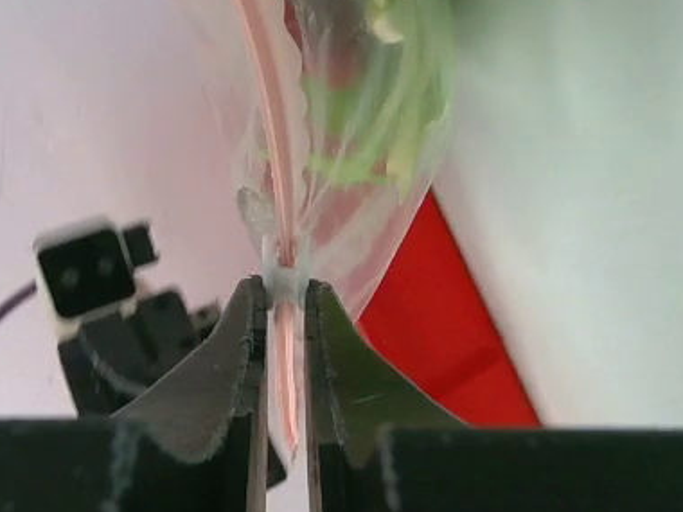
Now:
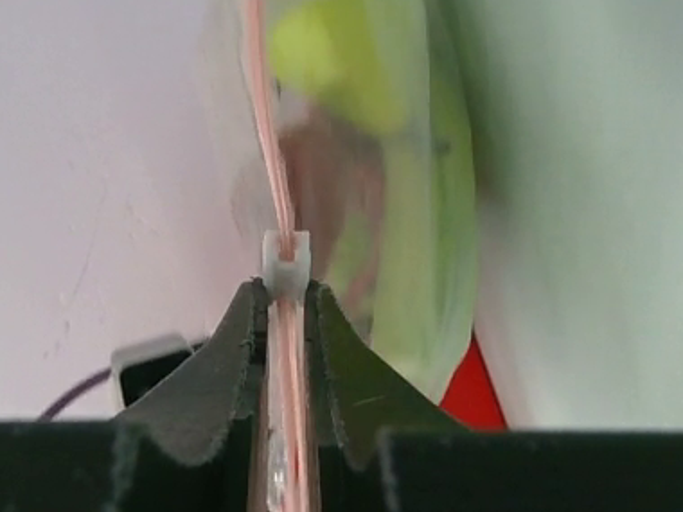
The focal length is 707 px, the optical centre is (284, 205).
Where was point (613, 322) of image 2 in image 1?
[597, 86]
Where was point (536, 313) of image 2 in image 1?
[500, 124]
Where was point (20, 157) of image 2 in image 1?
out of view
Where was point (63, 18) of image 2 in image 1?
out of view
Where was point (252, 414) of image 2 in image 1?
on the gripper
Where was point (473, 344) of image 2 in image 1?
[433, 198]
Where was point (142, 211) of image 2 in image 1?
[59, 124]
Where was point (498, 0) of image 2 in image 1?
out of view
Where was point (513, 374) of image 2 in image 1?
[480, 218]
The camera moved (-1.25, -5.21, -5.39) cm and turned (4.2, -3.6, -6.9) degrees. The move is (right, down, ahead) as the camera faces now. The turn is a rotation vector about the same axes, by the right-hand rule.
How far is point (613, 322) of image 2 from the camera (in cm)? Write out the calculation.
In image 1: (597, 86)
Lens distortion: small
Without the rotation = (597, 86) rotated by (-4.2, 3.6, 6.9) degrees = (658, 178)
Shift in y = 178 - 322 = -144 px
Pixels from centre = 178 - 205 = -27 px
Depth = (focal length * move down - pixels from centre * move ahead) / shift = (707 * (-5.21) - (-27) * (-5.39)) / (-144) = (-3683.47 - 145.53) / (-144) = -3829 / (-144) = 26.6 cm
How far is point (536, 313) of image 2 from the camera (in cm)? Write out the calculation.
In image 1: (500, 124)
Lens distortion: small
Without the rotation = (500, 124) rotated by (-4.2, 3.6, 6.9) degrees = (554, 204)
Shift in y = 204 - 313 = -109 px
Pixels from centre = 204 - 205 = -1 px
Depth = (focal length * move down - pixels from centre * move ahead) / shift = (707 * (-5.21) - (-1) * (-5.39)) / (-109) = (-3683.47 - 5.39) / (-109) = -3688.86 / (-109) = 33.8 cm
